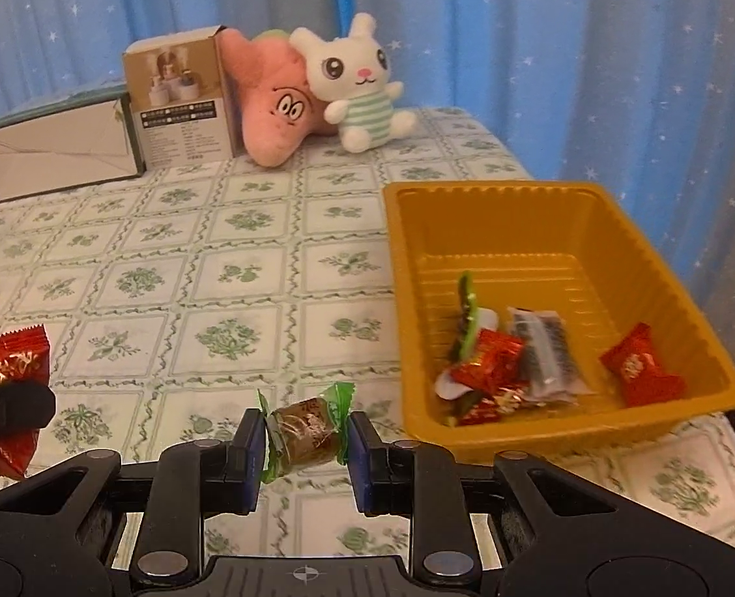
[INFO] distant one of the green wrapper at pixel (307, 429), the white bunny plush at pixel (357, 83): The white bunny plush.
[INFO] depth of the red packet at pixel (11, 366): 15.4cm.
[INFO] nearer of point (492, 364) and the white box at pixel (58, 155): Point (492, 364).
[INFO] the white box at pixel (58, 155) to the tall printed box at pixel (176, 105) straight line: 19.7cm.
